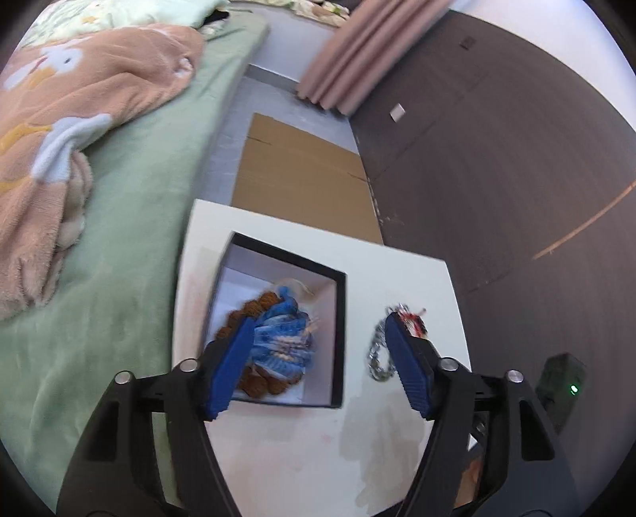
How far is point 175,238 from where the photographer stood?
0.699 feet

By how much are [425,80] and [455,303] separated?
1.23m

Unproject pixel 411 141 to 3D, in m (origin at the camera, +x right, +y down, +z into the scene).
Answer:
(0.457, -0.556, 1.050)

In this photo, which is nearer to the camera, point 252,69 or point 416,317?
point 416,317

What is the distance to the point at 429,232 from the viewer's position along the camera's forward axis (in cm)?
90.1

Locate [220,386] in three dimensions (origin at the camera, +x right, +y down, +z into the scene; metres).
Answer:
(-0.033, 0.045, 0.070)

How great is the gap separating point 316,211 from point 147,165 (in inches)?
31.27

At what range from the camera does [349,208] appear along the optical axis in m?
1.11

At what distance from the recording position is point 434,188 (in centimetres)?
90.7

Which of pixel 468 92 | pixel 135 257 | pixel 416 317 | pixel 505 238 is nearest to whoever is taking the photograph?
pixel 135 257

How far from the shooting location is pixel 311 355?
0.685 ft

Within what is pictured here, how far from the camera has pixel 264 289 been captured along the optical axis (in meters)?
0.23

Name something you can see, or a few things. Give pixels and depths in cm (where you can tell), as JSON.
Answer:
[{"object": "green bed", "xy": [131, 207], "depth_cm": 19.1}, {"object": "pink blanket", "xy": [60, 119]}, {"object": "brown bead bracelet", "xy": [254, 308]}, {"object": "dark wall panel", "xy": [517, 167], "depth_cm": 58.3}, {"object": "blue braided bracelet", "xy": [282, 338]}, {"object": "white table", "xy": [286, 446], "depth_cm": 16.8}]

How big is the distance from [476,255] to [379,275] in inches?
23.20

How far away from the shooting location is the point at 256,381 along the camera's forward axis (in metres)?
0.17

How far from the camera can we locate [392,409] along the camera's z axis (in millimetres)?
240

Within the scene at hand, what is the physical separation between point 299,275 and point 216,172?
2.534 feet
